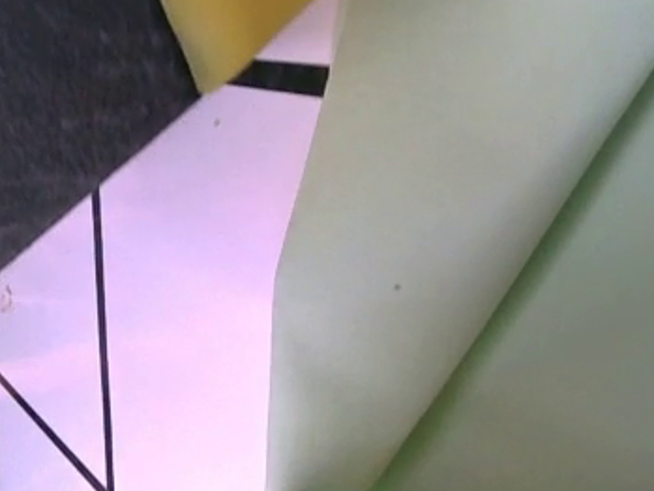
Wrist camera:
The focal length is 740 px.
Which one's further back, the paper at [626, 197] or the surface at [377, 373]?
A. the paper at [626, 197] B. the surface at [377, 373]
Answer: B.
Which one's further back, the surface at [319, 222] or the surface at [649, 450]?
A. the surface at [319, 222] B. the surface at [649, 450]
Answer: A.
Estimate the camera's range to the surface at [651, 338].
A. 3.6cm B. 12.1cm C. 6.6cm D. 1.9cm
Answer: C.
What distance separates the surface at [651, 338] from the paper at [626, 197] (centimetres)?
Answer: 1.2cm.
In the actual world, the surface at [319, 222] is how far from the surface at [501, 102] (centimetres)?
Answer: 3.0cm.
